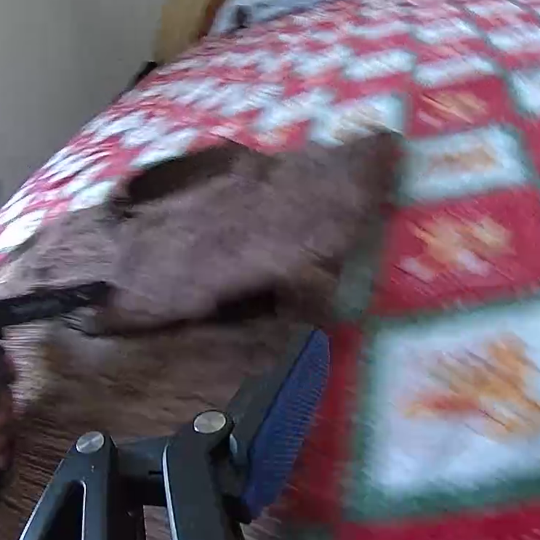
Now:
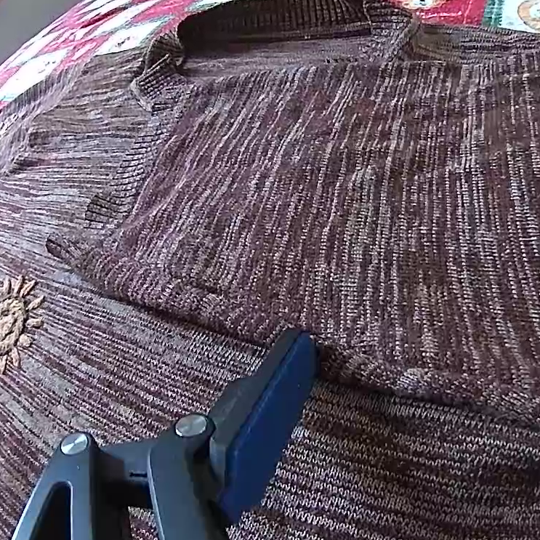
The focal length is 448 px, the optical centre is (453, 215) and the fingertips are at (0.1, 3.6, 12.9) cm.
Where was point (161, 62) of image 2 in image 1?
[119, 212]
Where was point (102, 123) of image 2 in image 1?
[87, 256]
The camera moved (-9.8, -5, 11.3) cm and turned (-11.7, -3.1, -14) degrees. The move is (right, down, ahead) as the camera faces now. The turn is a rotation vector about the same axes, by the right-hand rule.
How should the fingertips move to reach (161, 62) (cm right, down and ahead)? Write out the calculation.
Match in image 1: (119, 212)
Lens distortion: too large to triangulate
Depth ≈ 23.6 cm
Right of the camera ≈ -19.2 cm
Down from the camera ≈ -10.0 cm
From the fingertips = (right, down, depth) - fingertips = (-19.2, -10.0, 23.6) - (0.1, 3.6, 12.9) = (-19.3, -13.6, 10.7) cm
Would closing now pinch that exact spot? no
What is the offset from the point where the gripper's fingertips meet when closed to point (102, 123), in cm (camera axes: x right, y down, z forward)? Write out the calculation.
Match in image 1: (87, 256)
Lens distortion: too large to triangulate
Depth ≈ 20.4 cm
Right of the camera ≈ -21.1 cm
Down from the camera ≈ -5.5 cm
From the fingertips = (right, down, depth) - fingertips = (-21.1, -5.5, 20.4) - (0.1, 3.6, 12.9) = (-21.2, -9.1, 7.5) cm
Would closing now pinch that exact spot? no
